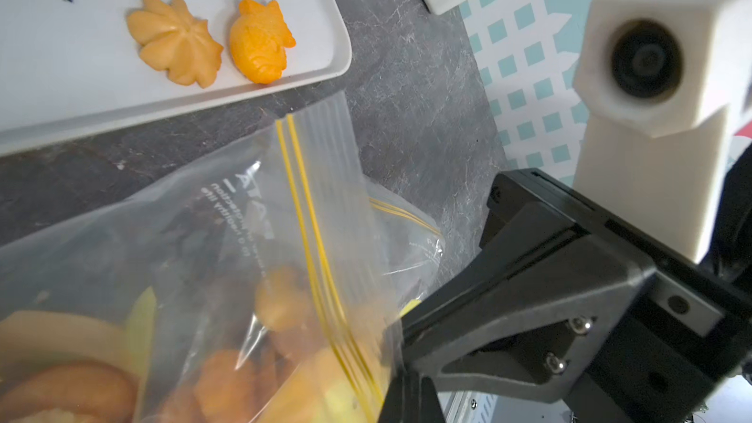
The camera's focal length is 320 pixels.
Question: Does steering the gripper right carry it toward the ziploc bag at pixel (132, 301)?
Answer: no

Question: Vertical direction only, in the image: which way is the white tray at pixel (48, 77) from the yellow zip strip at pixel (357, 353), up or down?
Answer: up

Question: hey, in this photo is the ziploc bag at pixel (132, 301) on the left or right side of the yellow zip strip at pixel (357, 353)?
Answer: left

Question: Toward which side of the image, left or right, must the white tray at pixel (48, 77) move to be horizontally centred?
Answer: right

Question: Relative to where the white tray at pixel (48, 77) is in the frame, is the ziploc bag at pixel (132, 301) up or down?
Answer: down

